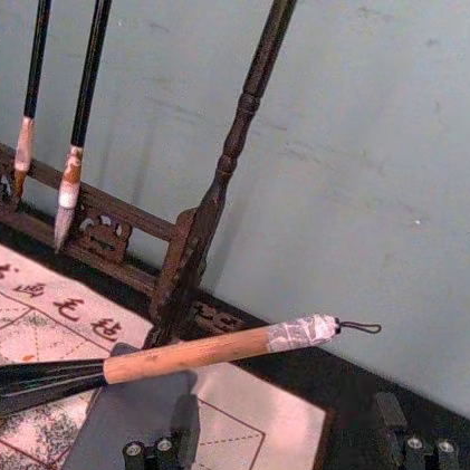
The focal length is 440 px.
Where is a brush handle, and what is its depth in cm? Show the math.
Position in the image: (315, 329)
Edge pixels: (104, 373), (337, 325)
Span in the image = sqrt((337 - 104)^2 + (373 - 325)^2) = 238 px
Actual span: about 11.5 cm
Distance from the camera = focal length * actual span / span in the image = 440 * 11.5 / 238 = 21.3 cm
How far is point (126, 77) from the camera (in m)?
0.414
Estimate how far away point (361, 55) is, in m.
0.351
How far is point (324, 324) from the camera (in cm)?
21.0
